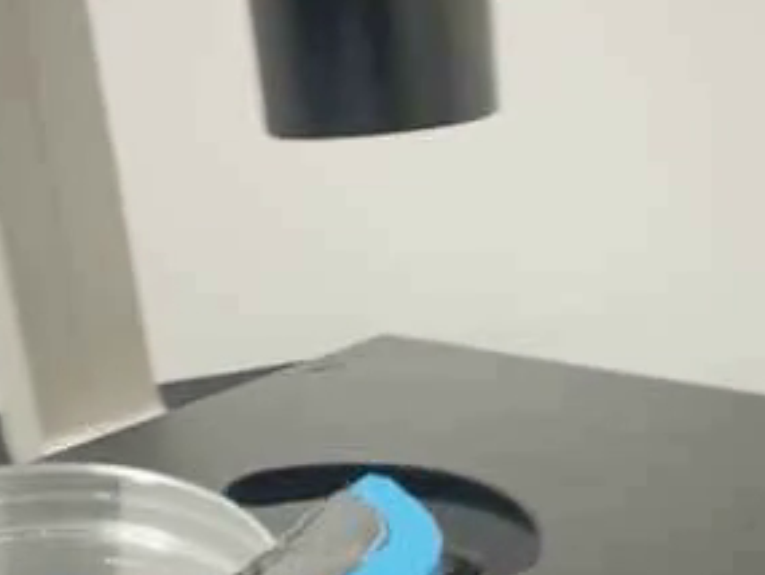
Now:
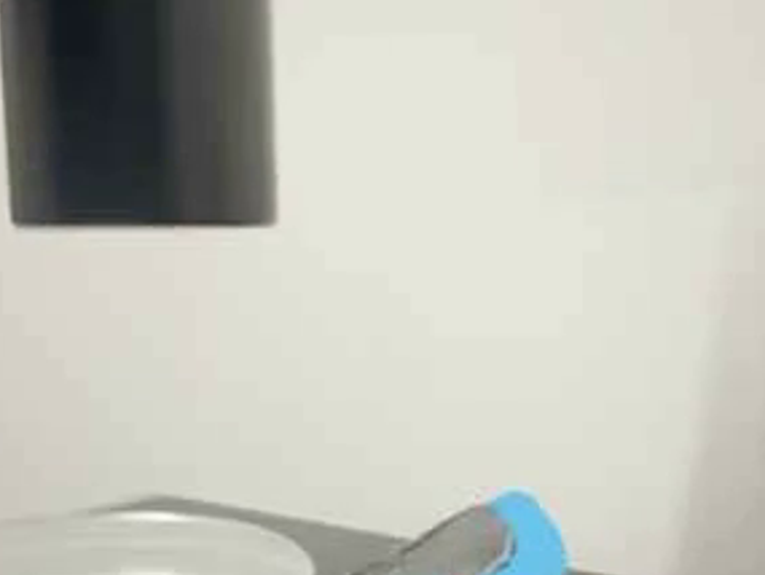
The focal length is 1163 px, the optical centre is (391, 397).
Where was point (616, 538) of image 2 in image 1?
out of view
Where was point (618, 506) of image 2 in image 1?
out of view
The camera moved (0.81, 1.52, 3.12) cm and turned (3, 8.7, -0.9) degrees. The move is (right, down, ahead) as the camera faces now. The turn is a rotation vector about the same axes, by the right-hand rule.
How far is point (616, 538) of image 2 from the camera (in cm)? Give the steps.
In image 1: out of view, so can't triangulate
Depth ≈ 49.6 cm
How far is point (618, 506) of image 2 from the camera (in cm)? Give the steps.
In image 1: out of view, so can't triangulate
Depth ≈ 49.2 cm
